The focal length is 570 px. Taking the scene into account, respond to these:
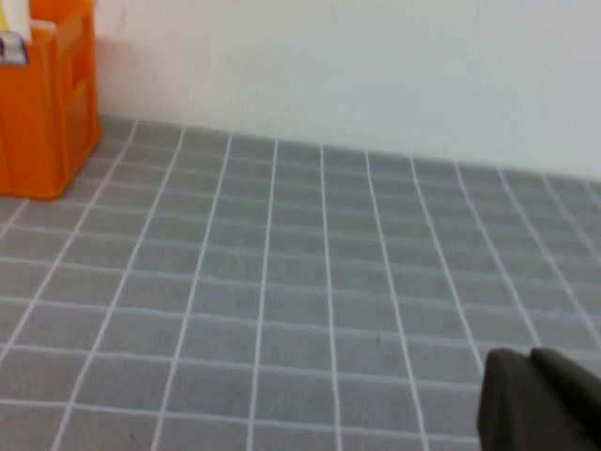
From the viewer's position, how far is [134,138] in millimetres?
545

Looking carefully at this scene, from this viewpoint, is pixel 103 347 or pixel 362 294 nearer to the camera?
pixel 103 347

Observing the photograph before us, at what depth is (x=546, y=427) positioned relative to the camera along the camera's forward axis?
0.085 metres

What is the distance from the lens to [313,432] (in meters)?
0.311

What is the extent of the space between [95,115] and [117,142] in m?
0.034

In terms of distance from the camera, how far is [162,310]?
367 mm

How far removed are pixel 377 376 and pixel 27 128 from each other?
0.306 metres

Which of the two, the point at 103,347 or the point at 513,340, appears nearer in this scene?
the point at 103,347

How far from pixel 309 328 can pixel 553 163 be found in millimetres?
375

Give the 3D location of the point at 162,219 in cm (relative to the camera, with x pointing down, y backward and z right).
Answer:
(-1.4, -44.8, -10.7)

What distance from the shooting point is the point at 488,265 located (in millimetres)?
460

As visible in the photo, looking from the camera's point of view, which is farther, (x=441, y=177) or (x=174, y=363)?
(x=441, y=177)

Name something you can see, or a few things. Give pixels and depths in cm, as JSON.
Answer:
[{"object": "holder", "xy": [47, 113], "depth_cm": 41.9}]

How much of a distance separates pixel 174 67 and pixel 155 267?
0.240 meters

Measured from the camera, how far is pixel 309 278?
0.414 meters

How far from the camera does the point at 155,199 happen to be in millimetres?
468

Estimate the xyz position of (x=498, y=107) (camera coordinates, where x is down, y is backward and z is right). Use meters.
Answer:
(-0.129, -0.570, 0.198)

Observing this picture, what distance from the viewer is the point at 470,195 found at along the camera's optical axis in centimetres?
54.8
